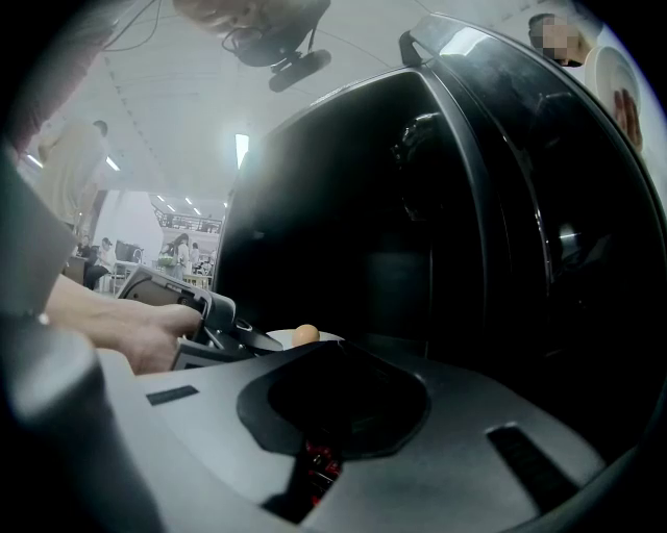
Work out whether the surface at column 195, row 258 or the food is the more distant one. The surface at column 195, row 258 is the farther one.
